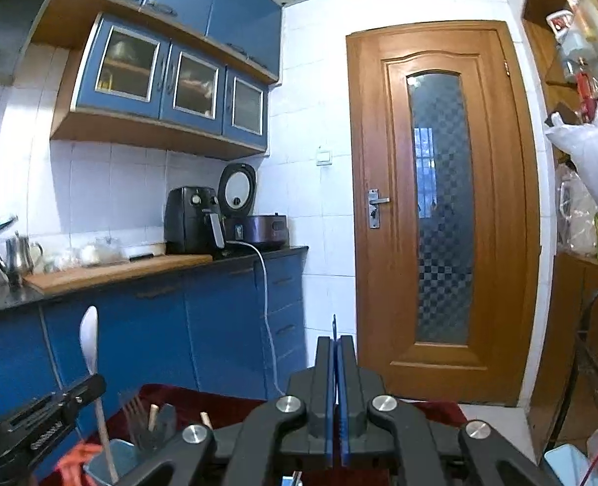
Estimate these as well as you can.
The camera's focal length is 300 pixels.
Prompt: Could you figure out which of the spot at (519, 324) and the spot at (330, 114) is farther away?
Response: the spot at (330, 114)

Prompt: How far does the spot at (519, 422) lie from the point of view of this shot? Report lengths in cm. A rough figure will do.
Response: 90 centimetres

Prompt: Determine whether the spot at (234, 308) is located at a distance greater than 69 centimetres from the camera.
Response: yes

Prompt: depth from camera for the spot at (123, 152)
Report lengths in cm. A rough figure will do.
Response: 116 centimetres

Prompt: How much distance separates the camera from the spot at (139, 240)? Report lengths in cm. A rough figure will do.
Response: 126 centimetres

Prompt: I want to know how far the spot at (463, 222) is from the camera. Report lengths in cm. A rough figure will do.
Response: 117 centimetres

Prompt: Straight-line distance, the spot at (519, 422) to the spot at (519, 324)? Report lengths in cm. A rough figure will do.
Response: 47 centimetres

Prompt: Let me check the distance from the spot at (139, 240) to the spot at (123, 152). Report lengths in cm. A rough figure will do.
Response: 41 centimetres

